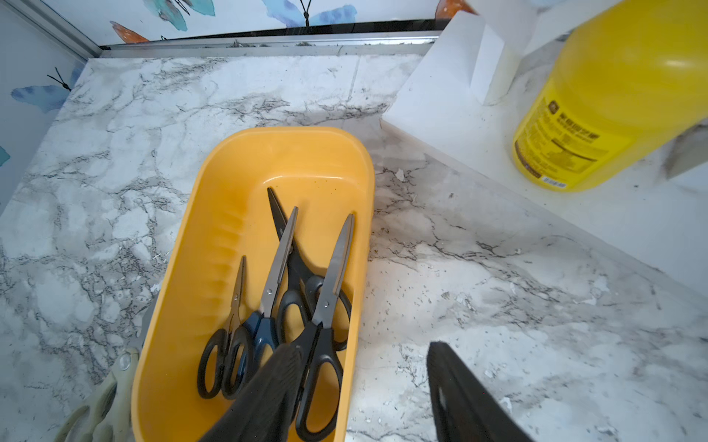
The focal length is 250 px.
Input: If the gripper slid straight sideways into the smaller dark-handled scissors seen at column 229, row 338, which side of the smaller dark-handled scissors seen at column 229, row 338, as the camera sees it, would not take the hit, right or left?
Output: left
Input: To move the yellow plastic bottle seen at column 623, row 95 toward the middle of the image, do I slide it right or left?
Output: left
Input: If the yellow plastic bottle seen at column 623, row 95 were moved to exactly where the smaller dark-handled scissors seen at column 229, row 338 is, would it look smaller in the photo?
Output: yes
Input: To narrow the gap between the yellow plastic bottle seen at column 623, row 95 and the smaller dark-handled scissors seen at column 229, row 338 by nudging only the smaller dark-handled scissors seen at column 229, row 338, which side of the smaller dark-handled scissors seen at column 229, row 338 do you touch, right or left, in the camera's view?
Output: left
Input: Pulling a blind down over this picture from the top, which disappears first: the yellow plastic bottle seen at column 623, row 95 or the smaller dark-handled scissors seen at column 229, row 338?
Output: the yellow plastic bottle
